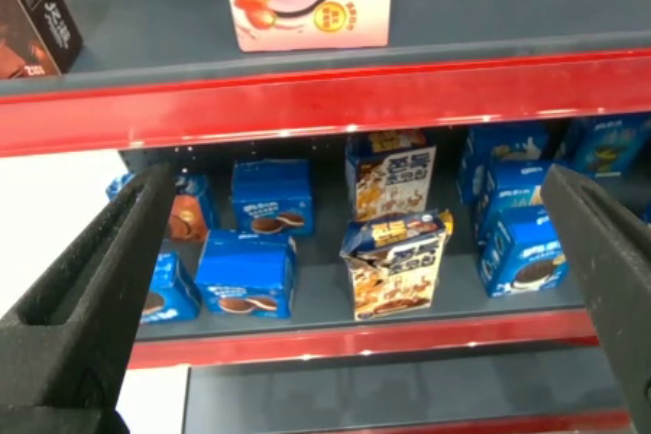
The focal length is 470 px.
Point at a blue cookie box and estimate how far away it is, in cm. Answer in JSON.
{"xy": [271, 184], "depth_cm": 64.0}
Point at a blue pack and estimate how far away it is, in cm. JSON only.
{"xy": [245, 275], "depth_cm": 55.6}
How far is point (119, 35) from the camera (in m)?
0.31
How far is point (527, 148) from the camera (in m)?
0.62
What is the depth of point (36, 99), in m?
0.28
